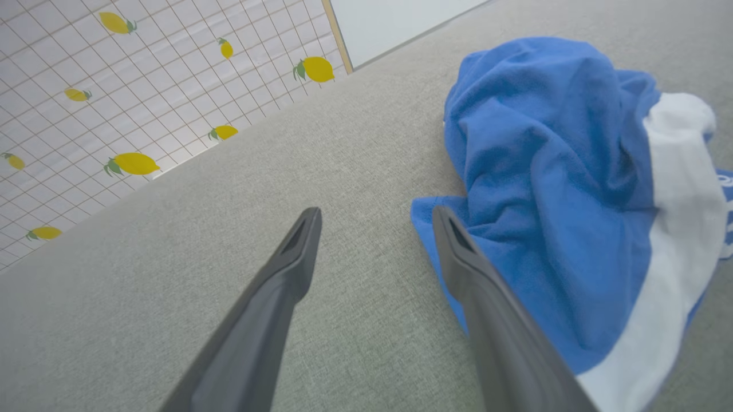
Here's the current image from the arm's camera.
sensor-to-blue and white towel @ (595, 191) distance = 0.142 m
